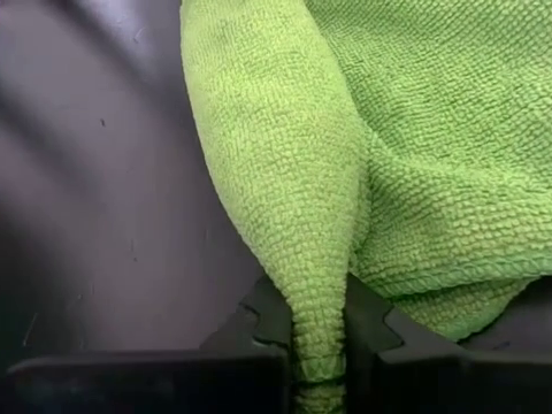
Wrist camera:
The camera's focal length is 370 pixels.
depth offset the spot at (x=496, y=78) relative to the spot at (x=388, y=327): 4.7 cm
viewer distance to the spot at (x=160, y=148): 16.6 cm
nearer item, the spot at (x=475, y=131) vs the spot at (x=48, y=267): the spot at (x=475, y=131)
